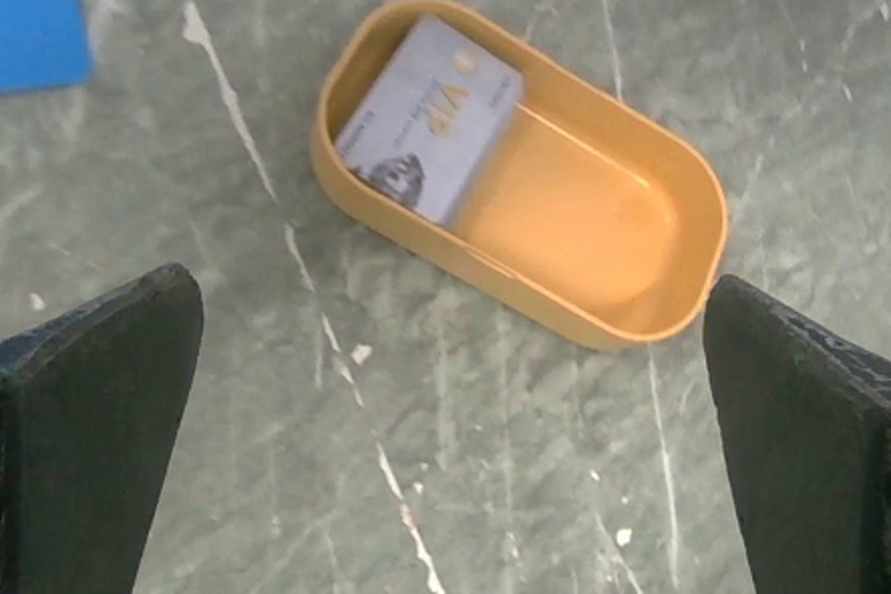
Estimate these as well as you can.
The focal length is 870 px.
true width of the silvery credit card = 2.3 inches
the orange oval dish at pixel (x=584, y=238)–the silvery credit card at pixel (x=431, y=119) distance = 3.9 inches
